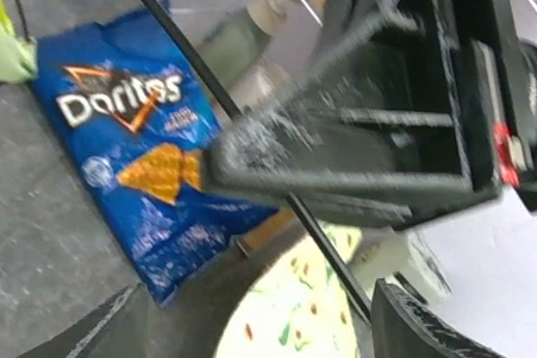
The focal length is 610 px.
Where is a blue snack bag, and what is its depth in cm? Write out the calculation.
Pixel: (119, 92)
Edge pixels: (80, 27), (213, 257)
Apparent span = sqrt((213 - 80)**2 + (257 - 27)**2) = 266 px
Actual span ~ 27.9 cm
Distance from the camera = focal length * actual span / apparent span = 610 * 27.9 / 266 = 64.0 cm
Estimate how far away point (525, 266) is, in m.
0.82
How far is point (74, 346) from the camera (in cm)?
9.9
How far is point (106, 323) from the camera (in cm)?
10.8
